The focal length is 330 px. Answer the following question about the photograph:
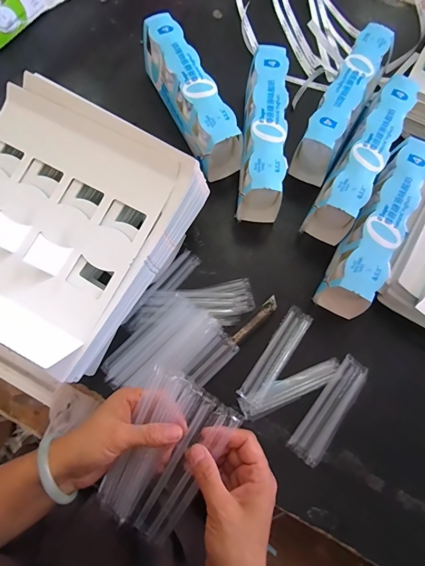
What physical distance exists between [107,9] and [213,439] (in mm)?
848

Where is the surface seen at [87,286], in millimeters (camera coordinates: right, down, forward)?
(-157, 4, 419)

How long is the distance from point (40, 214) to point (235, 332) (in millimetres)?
315

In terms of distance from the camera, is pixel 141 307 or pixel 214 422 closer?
pixel 214 422

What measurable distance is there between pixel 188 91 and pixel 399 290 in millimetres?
435

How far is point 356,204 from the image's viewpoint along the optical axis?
466 millimetres

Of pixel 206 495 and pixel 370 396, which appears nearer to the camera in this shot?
pixel 206 495

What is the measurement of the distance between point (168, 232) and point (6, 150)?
262 millimetres

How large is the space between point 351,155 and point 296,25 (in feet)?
1.317

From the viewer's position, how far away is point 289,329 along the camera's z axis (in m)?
0.503

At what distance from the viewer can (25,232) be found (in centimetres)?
42.9

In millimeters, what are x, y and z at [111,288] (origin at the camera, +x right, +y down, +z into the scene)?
(-126, 6, 416)

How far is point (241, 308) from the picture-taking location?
51.5 centimetres

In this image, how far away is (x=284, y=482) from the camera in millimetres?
537

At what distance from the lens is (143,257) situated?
0.421 metres

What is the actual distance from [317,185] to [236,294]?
0.242 m

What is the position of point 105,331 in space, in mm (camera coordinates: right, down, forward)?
(-136, 62, 425)

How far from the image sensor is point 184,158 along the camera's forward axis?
41.1 cm

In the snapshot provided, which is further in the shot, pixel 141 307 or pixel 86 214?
pixel 141 307

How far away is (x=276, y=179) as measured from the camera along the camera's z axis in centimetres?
47.8

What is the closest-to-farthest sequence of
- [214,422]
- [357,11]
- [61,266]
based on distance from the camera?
[214,422] < [61,266] < [357,11]

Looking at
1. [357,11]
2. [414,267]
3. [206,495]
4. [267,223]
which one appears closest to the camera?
[206,495]

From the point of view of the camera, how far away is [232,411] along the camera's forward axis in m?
0.306
